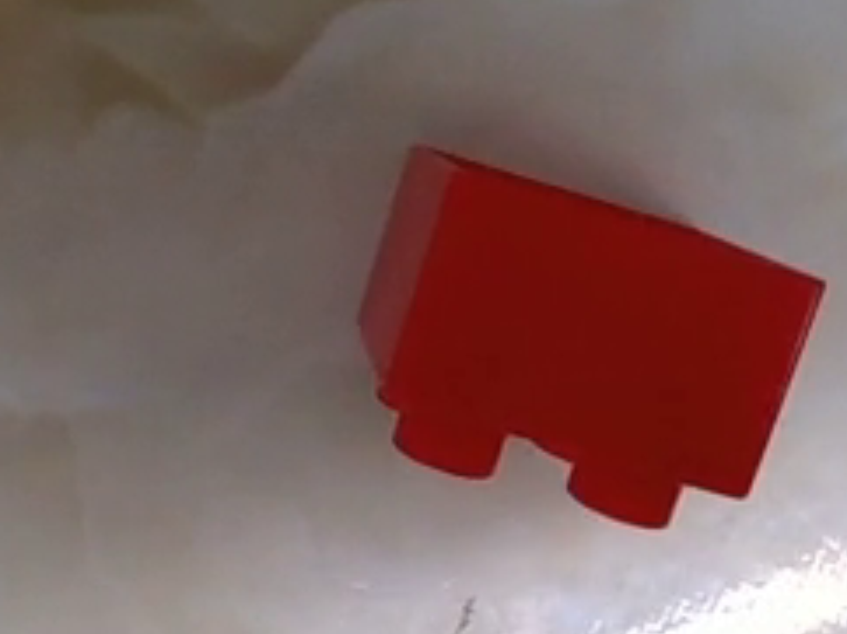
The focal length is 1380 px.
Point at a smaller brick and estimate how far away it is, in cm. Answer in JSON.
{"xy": [586, 324], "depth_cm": 11.0}
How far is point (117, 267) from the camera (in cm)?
14.0
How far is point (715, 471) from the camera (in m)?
0.112
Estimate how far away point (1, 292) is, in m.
0.140
